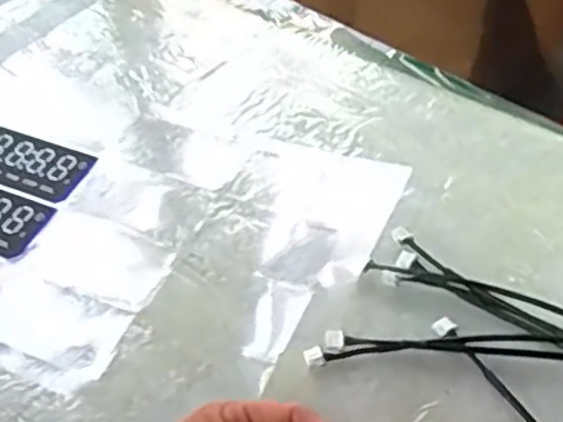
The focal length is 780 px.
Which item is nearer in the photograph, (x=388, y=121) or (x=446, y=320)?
(x=446, y=320)

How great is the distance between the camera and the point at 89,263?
0.493 meters

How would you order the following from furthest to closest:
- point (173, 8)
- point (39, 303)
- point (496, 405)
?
point (173, 8), point (39, 303), point (496, 405)

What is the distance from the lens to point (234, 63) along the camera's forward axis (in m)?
0.623

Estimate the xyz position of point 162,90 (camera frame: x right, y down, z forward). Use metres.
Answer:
(-0.092, -0.093, 0.605)

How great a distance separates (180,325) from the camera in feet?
1.533

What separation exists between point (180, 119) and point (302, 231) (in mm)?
145

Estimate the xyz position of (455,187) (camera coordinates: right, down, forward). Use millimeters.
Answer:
(117, -16, 532)

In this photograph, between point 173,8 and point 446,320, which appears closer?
point 446,320

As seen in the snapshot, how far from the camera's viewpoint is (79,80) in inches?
24.34

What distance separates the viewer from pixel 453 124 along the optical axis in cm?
57.1

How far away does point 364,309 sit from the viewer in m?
0.468

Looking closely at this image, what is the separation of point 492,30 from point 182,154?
925 millimetres

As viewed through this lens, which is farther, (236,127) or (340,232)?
(236,127)

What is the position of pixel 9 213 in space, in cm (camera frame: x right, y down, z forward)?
(-18.5, 0.2, 52.9)

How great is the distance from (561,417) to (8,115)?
0.438 m

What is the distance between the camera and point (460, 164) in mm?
541

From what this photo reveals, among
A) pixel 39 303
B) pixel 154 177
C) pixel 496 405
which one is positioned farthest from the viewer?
pixel 154 177

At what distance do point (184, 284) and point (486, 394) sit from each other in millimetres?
192

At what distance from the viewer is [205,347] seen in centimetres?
45.7

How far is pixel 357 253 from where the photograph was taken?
48.7 centimetres

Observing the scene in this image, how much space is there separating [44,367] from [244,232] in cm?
14.9

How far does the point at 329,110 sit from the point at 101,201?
18.3 centimetres
